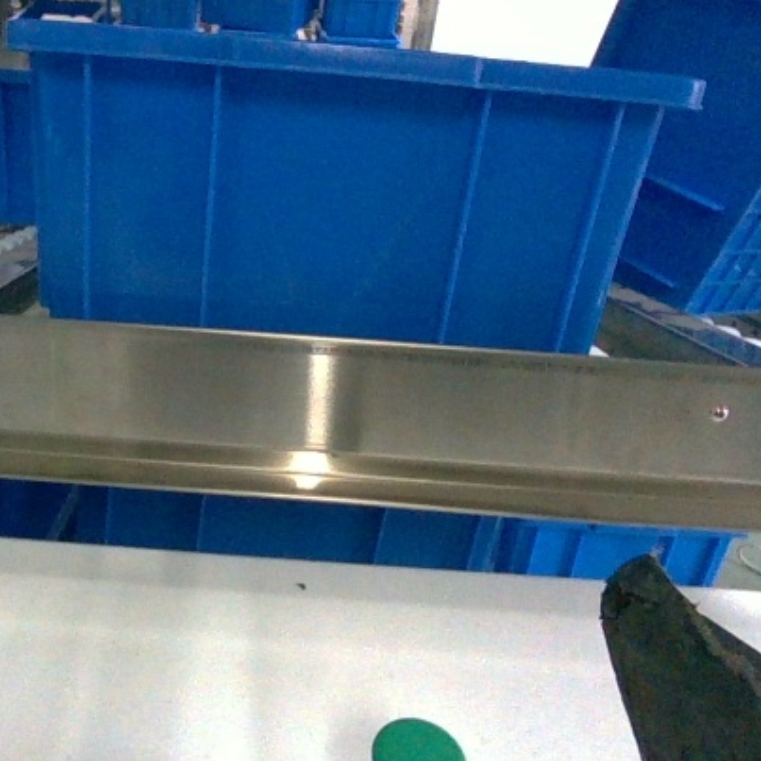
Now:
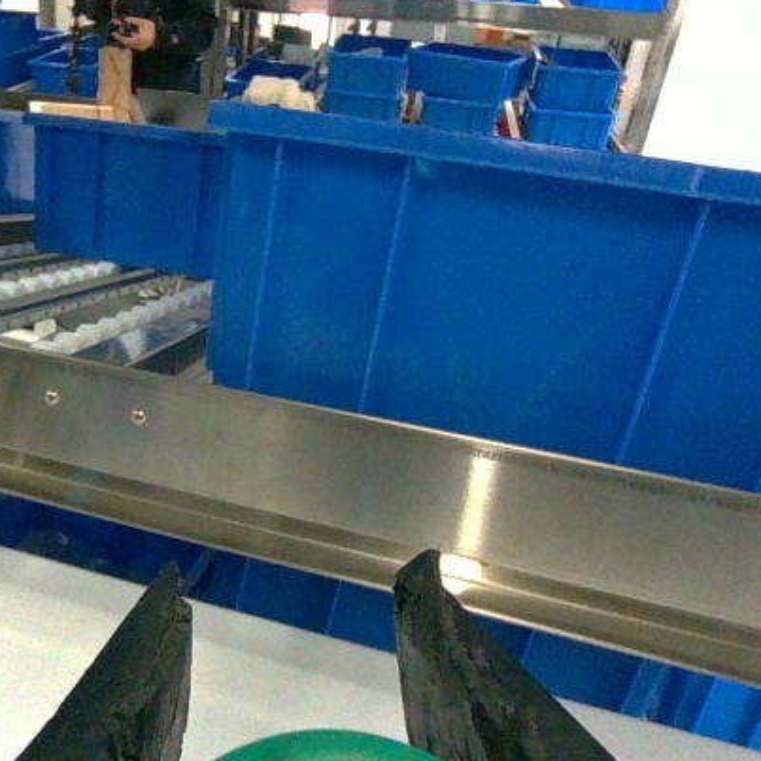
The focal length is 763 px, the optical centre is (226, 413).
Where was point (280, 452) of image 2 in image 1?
[128, 377]
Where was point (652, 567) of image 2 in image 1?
[478, 434]
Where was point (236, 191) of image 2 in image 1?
[47, 115]
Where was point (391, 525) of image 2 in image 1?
[244, 433]
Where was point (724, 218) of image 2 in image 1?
[505, 106]
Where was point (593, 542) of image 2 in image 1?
[427, 420]
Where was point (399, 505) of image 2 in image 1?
[250, 412]
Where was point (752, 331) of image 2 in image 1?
[537, 210]
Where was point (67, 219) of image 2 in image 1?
out of view
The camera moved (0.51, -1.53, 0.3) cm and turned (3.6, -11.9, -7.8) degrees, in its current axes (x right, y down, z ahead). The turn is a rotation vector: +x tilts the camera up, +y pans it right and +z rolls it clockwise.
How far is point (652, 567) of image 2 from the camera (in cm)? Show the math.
Match in image 1: (478, 434)
Lens distortion: small
Corrected for the turn = (478, 434) rotated by (-3.6, 11.9, 7.8) degrees = (662, 536)
Parallax in y = 536 - 567 = -31 px
Pixels from centre = 536 - 413 = 123 px
Depth = (focal length * move down - pixels from centre * move ahead) / parallax = (763 * (-1.53) - 123 * 0.3) / (-31) = (-1167.39 - 36.9) / (-31) = -1204.29 / (-31) = 38.8 cm
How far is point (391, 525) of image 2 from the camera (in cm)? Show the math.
Match in image 1: (244, 433)
Lens distortion: small
Corrected for the turn = (244, 433) rotated by (-3.6, 11.9, 7.8) degrees = (399, 496)
Parallax in y = 496 - 525 = -29 px
Pixels from centre = 496 - 413 = 83 px
Depth = (focal length * move down - pixels from centre * move ahead) / parallax = (763 * (-1.53) - 83 * 0.3) / (-29) = (-1167.39 - 24.9) / (-29) = -1192.29 / (-29) = 41.1 cm
